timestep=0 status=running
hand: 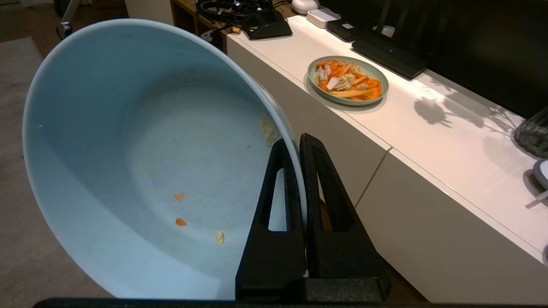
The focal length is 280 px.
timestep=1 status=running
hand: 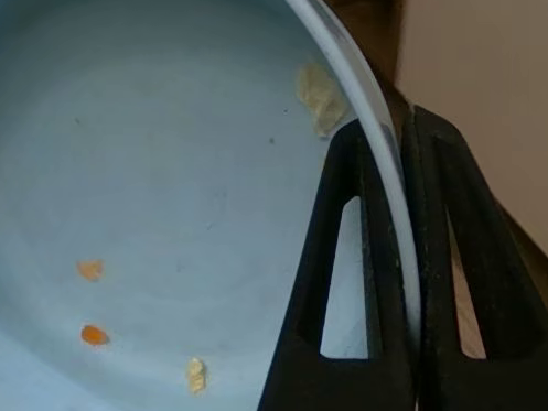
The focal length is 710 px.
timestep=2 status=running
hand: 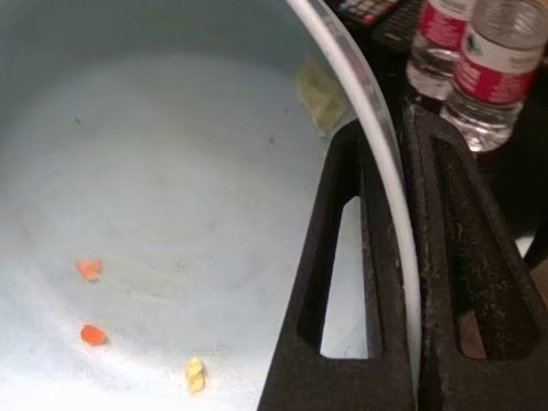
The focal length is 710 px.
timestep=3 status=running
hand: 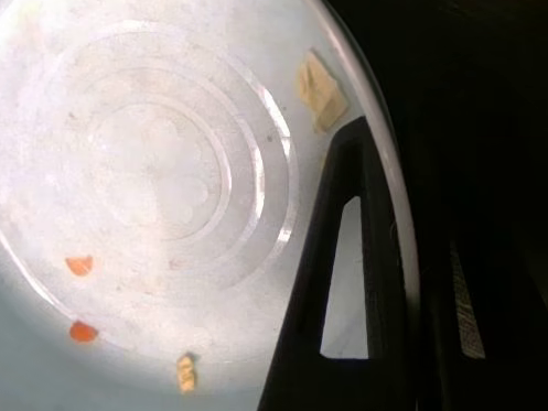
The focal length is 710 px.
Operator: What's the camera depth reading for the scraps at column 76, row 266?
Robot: 16.4 cm.
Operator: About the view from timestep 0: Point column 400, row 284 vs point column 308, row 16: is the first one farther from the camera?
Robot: No.
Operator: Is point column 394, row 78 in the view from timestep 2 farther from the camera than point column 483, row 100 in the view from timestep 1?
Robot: No.
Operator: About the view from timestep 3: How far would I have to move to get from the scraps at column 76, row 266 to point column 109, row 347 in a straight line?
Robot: 2.0 cm.
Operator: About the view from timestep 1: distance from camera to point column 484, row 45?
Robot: 77.2 cm.
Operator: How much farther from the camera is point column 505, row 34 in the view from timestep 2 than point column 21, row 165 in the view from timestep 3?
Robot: 37.9 cm.
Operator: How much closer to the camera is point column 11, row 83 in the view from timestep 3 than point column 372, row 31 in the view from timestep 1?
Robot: 92.1 cm.
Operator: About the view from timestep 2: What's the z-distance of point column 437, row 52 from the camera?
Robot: 63.8 cm.
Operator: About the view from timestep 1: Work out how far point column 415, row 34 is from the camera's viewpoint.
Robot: 91.1 cm.
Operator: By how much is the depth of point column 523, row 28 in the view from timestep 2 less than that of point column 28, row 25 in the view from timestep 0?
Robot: 111.6 cm.
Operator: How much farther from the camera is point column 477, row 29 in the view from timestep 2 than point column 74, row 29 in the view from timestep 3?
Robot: 40.8 cm.
